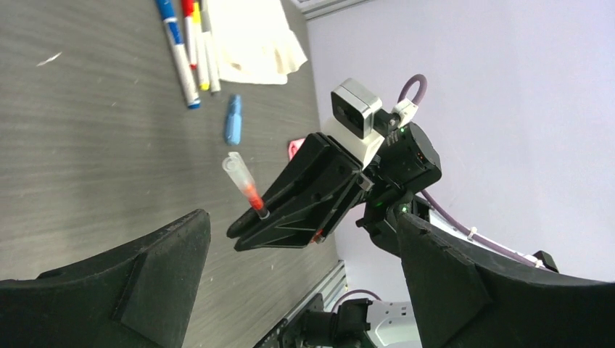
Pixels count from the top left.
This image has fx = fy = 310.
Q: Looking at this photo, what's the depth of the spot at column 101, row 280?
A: Approximately 2.7 in.
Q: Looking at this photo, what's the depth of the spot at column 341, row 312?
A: Approximately 23.1 in.
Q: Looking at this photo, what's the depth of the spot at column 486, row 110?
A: Approximately 30.0 in.
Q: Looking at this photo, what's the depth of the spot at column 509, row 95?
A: Approximately 29.2 in.
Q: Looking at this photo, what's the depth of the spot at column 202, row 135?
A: Approximately 17.0 in.
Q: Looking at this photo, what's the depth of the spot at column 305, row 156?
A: Approximately 11.5 in.
